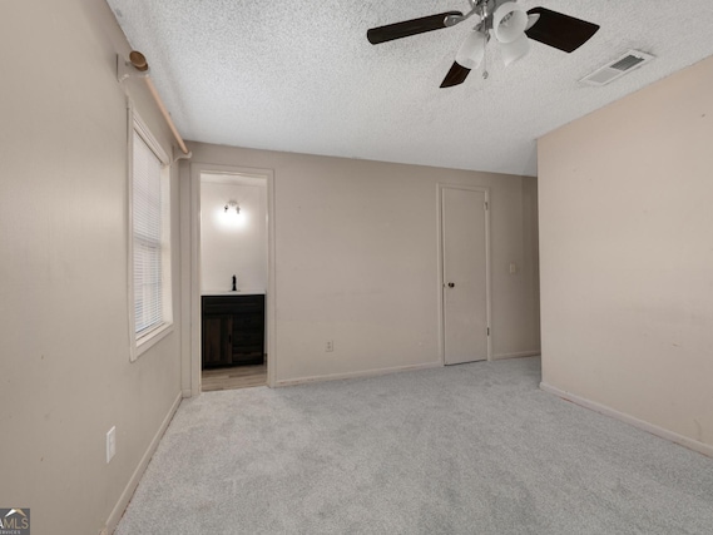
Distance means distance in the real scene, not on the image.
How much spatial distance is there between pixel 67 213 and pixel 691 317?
336 cm

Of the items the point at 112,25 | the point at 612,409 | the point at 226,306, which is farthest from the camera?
the point at 226,306

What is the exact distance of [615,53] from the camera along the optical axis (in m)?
1.92

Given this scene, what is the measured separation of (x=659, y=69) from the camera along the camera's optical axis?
2.11 meters

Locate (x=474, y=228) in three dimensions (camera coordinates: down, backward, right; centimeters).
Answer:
(-48, -404, 146)

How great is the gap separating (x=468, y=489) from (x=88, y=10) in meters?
2.80

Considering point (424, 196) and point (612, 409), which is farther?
point (424, 196)

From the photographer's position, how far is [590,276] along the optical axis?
2713mm

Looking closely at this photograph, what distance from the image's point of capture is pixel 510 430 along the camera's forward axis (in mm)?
2299

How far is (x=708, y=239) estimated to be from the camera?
2023 millimetres

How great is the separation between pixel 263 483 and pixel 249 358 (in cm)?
240

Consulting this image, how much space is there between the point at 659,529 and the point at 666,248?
169cm

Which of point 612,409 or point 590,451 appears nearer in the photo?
point 590,451

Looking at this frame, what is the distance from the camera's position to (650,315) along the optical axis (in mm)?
2323

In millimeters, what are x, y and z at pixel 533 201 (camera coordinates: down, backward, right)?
(-876, -4313, 2334)

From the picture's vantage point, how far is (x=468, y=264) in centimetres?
401

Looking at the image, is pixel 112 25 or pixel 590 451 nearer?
pixel 112 25

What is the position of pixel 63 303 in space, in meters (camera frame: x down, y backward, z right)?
(0.13, -1.10, -1.02)

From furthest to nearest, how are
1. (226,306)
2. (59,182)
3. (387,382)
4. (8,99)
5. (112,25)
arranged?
(226,306)
(387,382)
(112,25)
(59,182)
(8,99)

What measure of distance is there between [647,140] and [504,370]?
98.5 inches

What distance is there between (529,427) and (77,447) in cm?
260

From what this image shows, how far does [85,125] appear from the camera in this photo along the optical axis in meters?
1.26

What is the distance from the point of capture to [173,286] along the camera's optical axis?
110 inches
